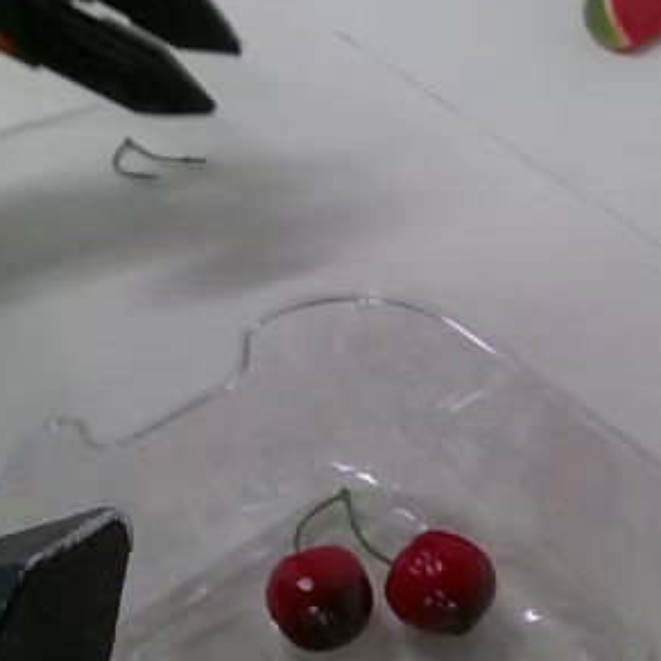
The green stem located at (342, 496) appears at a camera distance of 0.303m.
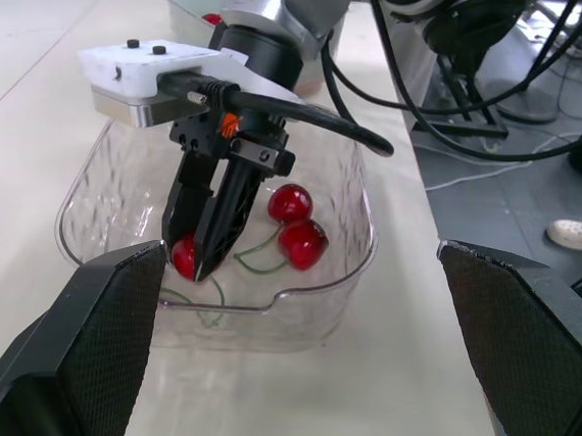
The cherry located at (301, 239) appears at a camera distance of 0.254m.
